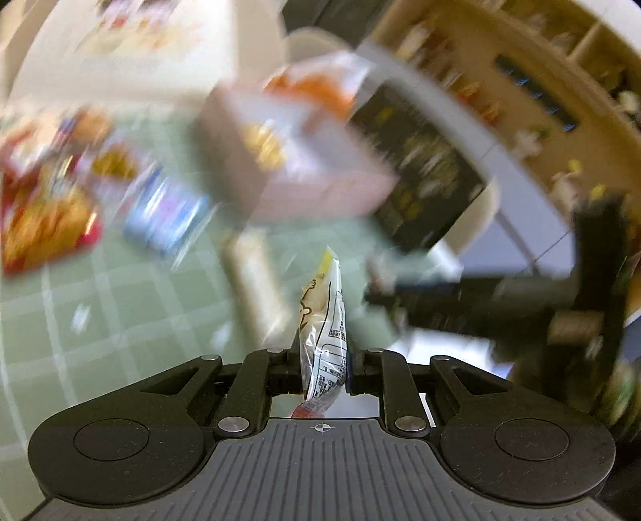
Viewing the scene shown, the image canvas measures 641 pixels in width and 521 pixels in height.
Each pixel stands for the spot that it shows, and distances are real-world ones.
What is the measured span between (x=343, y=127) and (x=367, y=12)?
1.32 m

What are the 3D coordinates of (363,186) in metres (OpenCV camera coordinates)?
(0.049, -0.093, 0.345)

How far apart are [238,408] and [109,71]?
0.44m

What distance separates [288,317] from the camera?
0.23m

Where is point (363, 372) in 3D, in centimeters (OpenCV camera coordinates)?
(1.4, 3.7, 9.8)

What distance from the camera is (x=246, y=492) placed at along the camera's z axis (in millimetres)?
40

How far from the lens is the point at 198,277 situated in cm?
22.6

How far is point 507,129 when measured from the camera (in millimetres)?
1009

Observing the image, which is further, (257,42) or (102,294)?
(257,42)

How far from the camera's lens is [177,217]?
0.761 feet

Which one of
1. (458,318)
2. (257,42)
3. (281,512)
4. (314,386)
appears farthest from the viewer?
(257,42)

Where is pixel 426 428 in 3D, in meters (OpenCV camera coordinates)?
(0.024, 0.037, 0.057)

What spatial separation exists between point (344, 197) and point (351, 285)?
107 millimetres

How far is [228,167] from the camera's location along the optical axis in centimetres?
31.2

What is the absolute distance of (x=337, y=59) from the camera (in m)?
0.40

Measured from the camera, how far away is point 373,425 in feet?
0.20

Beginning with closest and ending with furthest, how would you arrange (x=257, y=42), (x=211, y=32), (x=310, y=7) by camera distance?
1. (x=211, y=32)
2. (x=257, y=42)
3. (x=310, y=7)

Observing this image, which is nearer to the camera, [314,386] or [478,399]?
[478,399]

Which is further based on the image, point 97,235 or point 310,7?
point 310,7

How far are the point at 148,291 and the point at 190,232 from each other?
0.07 meters

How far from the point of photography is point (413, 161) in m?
0.38

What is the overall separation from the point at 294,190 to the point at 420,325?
0.598 ft
